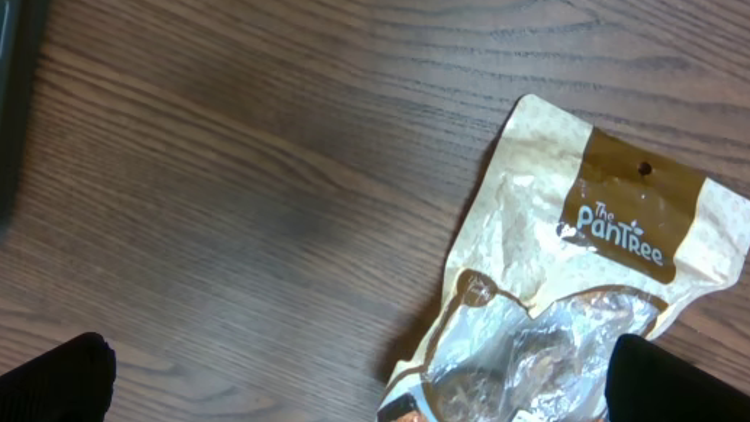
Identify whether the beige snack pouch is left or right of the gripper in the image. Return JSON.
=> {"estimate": "right"}
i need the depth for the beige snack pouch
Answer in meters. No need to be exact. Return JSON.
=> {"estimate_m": 0.24}
